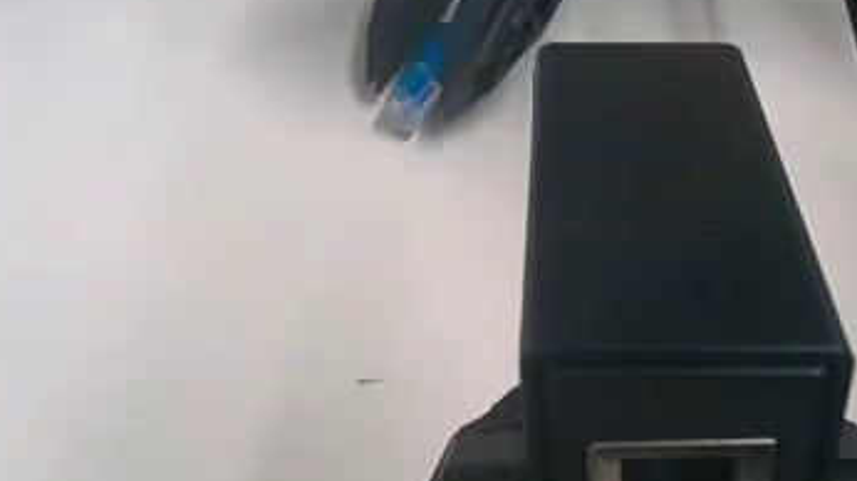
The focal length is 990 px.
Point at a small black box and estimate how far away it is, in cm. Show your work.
Pixel: (687, 350)
Endpoints: (528, 435), (835, 435)
Span in pixels = 835 - 528 = 307 px
Real span ~ 2.0 cm
Depth = focal length * real span / span in pixels = 990 * 2.0 / 307 = 6.4 cm
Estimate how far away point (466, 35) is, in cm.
28.6
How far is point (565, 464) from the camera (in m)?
0.066
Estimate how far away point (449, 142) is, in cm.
29.2
